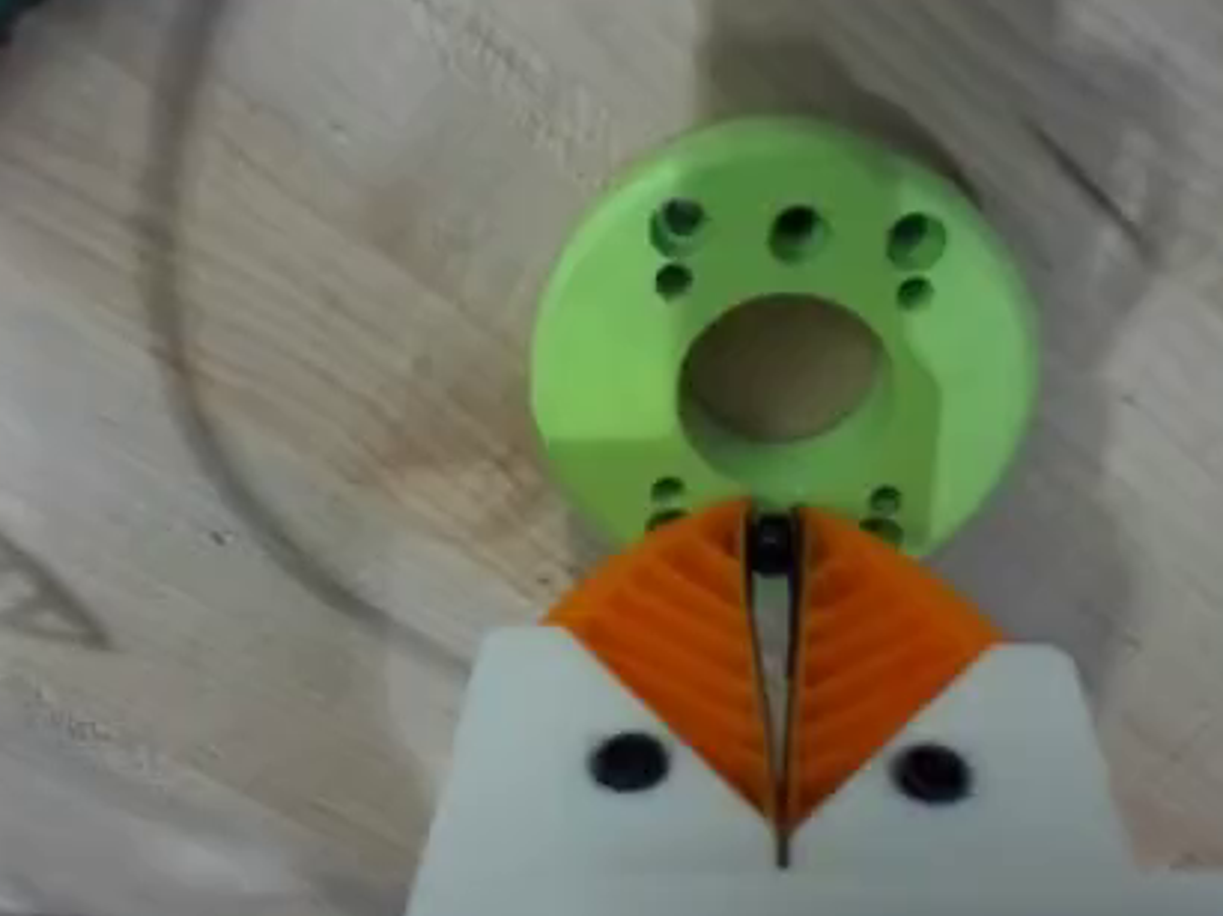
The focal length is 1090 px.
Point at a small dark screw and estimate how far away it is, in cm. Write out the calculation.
Location: (630, 759)
Edges: (589, 762), (666, 762)
Size in the image = 666 − 589 = 77 px
Real size ≈ 1.0 cm
Depth = focal length × real size ÷ size in the image = 1090 × 1.0 ÷ 77 = 14.2 cm
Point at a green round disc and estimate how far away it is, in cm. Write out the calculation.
Location: (771, 210)
Edges: (539, 324), (1034, 344)
Size in the image = √((1034 − 539)² + (344 − 324)²) = 495 px
Real size ≈ 8.4 cm
Depth = focal length × real size ÷ size in the image = 1090 × 8.4 ÷ 495 = 18.5 cm
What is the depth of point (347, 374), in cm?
20.8
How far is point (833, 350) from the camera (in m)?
0.20
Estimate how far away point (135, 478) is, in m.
0.22
